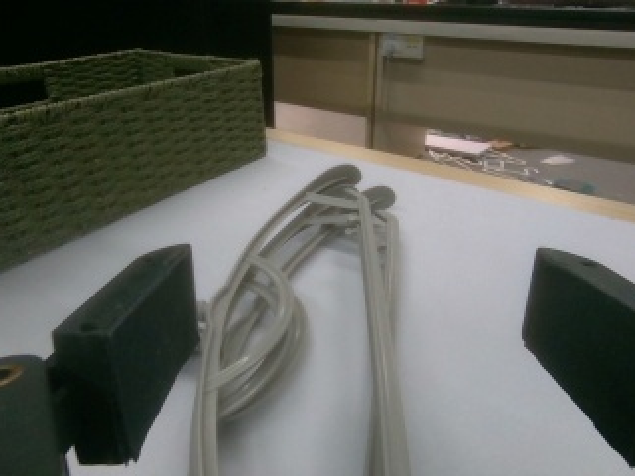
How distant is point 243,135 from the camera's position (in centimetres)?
54.0

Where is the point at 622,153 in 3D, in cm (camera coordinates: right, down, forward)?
(104.3, -28.9, 145.6)

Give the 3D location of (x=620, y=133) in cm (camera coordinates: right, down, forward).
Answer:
(102.2, -35.2, 143.6)

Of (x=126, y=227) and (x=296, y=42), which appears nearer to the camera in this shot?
(x=126, y=227)

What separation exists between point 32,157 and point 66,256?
87 millimetres

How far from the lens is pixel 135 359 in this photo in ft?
0.243

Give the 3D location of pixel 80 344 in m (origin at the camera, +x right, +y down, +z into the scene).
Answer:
(-0.036, 0.016, 0.066)

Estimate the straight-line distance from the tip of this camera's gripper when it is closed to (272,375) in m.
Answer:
0.161

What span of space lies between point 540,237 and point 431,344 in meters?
0.185

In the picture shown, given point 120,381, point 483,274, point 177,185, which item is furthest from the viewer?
point 177,185

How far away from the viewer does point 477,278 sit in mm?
340

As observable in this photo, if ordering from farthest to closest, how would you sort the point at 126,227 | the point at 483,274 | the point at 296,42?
the point at 296,42
the point at 126,227
the point at 483,274

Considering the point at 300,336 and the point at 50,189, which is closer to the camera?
the point at 300,336

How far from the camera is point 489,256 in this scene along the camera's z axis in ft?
1.203

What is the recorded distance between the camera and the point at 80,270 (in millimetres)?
360

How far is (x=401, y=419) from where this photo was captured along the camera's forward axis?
225 mm

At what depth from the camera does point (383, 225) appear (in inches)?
15.11

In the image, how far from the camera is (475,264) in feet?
1.173

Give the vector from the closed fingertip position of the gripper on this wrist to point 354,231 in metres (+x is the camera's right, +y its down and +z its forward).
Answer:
(0.024, -0.013, 0.284)

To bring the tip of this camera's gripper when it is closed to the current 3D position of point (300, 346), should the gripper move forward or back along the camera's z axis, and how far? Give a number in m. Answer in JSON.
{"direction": "forward", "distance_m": 0.162}

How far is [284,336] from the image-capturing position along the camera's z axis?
10.72 inches

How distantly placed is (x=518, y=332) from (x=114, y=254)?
1.084 feet

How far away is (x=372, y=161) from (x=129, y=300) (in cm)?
55.0

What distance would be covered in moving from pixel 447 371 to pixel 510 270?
130 millimetres

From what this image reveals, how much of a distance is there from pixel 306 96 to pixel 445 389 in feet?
6.759

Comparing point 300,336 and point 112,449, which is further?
point 300,336

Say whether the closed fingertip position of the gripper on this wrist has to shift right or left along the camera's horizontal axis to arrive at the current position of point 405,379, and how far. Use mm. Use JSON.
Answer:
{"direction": "right", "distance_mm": 43}
